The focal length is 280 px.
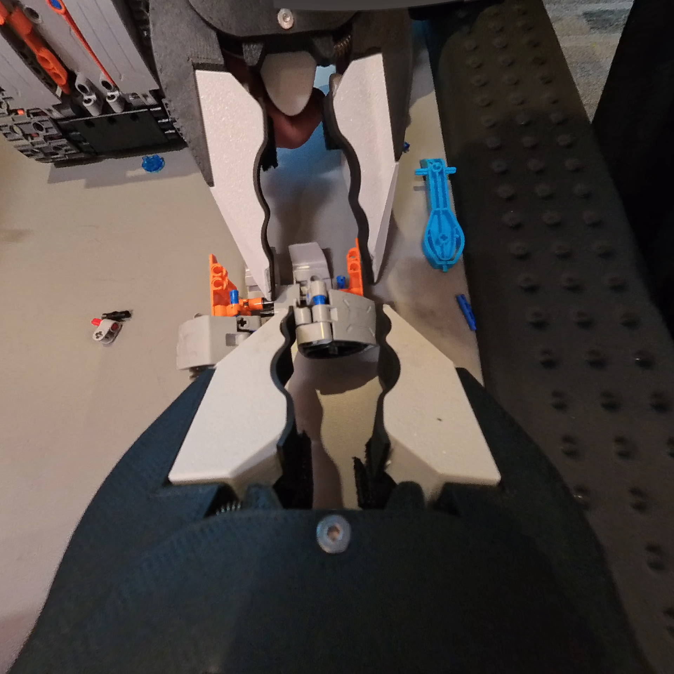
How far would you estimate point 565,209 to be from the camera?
0.18 metres

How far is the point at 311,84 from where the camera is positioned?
13.9 centimetres

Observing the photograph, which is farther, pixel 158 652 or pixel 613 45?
pixel 613 45

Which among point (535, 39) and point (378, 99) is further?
point (535, 39)

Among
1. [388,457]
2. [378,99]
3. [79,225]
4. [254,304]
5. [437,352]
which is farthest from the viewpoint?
[79,225]

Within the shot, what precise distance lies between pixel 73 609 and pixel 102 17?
25.7 cm

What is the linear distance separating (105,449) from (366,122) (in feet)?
0.72

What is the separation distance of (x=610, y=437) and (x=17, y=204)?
1.384ft

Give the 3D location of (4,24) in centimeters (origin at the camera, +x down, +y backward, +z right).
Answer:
(-17.7, -16.0, -18.8)

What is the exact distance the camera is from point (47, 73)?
0.613 feet

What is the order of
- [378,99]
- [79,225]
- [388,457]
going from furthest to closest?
[79,225] > [378,99] > [388,457]

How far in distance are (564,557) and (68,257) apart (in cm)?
29.7

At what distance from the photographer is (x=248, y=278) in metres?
0.18

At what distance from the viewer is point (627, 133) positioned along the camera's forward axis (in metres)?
0.18

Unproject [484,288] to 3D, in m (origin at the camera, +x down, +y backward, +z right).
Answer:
(-0.030, -0.172, 0.089)

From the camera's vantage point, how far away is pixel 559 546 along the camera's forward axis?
0.05 meters

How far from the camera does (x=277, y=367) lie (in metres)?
0.10

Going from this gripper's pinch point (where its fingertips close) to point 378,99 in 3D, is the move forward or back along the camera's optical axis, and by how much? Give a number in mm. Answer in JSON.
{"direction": "back", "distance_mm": 26}

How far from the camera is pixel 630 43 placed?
181 mm

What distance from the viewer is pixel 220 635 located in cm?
3.9

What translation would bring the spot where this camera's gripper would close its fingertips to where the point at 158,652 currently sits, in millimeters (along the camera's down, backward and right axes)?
(57, 114, -24)

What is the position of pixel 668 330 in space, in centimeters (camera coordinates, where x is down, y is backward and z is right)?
(-0.3, -15.0, 17.6)

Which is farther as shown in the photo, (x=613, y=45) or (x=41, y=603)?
(x=613, y=45)

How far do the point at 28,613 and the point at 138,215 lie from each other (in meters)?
0.24

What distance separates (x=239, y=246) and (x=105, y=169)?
18.4 cm

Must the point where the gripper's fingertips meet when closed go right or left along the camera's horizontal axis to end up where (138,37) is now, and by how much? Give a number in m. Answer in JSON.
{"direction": "left", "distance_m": 0.123}

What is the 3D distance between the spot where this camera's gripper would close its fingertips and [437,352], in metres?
0.07
